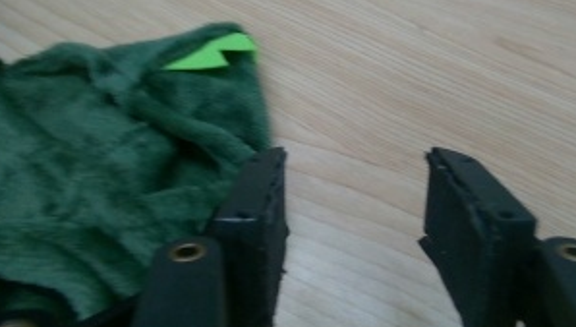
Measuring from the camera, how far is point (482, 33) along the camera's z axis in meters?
0.196

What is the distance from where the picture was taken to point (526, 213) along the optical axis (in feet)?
0.227

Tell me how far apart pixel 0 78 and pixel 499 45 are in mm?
223

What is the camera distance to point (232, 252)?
7.5cm

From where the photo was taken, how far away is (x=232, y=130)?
0.169 m

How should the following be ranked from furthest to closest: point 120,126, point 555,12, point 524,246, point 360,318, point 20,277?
point 555,12
point 120,126
point 360,318
point 20,277
point 524,246

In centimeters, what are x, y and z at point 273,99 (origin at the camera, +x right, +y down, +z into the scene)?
(-0.6, -2.8, 18.7)

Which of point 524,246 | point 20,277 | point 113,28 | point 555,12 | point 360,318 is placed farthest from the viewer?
point 113,28

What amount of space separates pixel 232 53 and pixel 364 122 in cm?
6.6

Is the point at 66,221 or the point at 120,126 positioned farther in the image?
the point at 120,126

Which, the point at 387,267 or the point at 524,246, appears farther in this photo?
the point at 387,267

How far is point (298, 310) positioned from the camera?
0.136 metres

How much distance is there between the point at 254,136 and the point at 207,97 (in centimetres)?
2.6

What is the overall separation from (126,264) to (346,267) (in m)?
0.068

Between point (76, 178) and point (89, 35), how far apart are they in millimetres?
106

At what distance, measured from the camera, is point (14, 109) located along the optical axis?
17.4 centimetres

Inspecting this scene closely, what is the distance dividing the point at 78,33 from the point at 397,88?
0.168 metres

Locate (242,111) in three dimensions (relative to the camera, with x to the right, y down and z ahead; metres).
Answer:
(-0.018, -0.021, 0.172)

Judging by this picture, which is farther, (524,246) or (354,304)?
(354,304)

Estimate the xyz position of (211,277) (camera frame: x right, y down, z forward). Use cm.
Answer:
(-1.1, 1.7, 6.4)

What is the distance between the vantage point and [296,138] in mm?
174

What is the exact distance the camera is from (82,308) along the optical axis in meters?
0.103

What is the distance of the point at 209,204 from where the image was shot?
138mm
